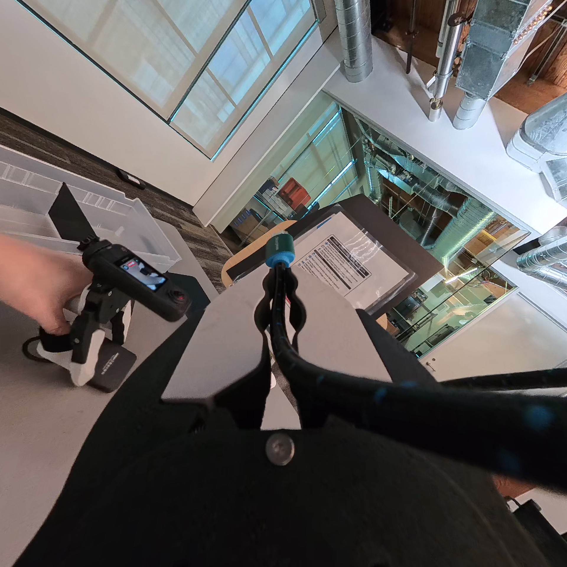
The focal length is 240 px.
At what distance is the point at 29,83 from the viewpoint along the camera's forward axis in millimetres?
1838

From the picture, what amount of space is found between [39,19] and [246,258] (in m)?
2.655

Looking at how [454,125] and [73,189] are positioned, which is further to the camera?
[454,125]

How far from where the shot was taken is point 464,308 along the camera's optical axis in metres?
3.723

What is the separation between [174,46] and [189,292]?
9.396 feet

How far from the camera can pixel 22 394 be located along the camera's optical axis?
0.876 ft

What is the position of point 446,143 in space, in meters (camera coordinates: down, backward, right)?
(-1.441, -2.442, 1.672)

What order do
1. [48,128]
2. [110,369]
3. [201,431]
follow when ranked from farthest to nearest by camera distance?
1. [48,128]
2. [110,369]
3. [201,431]

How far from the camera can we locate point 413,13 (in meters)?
2.111

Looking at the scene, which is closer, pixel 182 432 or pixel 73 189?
pixel 182 432

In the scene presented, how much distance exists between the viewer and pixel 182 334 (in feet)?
0.276

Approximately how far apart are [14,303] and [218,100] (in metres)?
3.416

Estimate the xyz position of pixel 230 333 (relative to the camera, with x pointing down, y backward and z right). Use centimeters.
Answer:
(1.8, -8.4, -1.9)

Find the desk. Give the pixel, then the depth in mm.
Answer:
[37,429], 255 mm

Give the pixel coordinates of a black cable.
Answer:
[383, 395]

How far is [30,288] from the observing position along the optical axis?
0.789 feet

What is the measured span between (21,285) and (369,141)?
4741 millimetres

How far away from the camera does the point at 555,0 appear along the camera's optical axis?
167.9 centimetres

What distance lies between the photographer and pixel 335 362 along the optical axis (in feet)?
0.242
